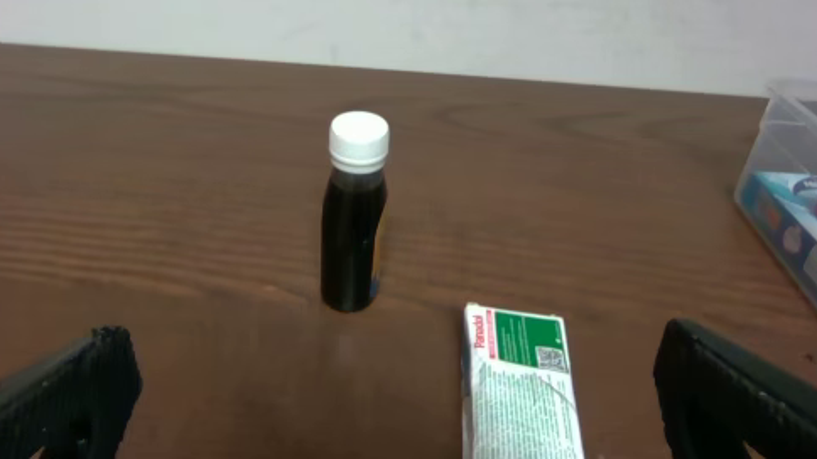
Query: Someone wants to drag the white cap near (358, 127) to the green-and-white box near (520, 415). Do they drag it right or left in the picture?
Result: Right.
Query: The green-and-white box near (520, 415) is where the small dark bottle has to end up. Which way does it move, left or right?
Result: Right.
